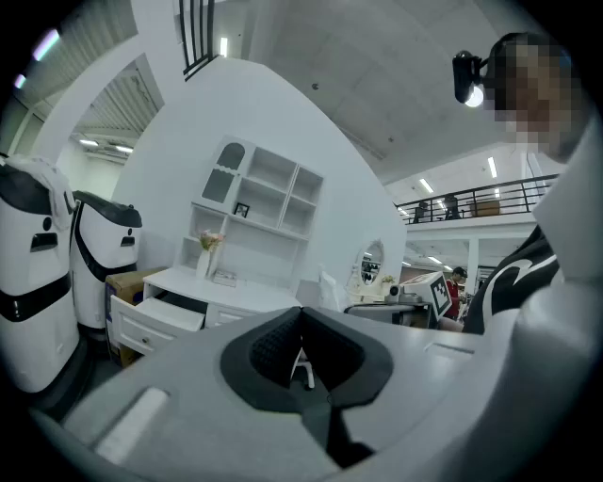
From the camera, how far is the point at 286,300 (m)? Somewhere near 1.068 metres.
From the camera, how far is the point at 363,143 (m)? Somewhere near 4.508 metres.
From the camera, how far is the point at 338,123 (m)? Somewhere near 4.125 metres.
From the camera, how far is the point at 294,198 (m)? Somewhere near 1.263 metres.
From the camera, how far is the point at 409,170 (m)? Somewhere near 4.178 metres.
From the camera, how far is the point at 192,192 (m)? Somewhere near 1.159 metres.
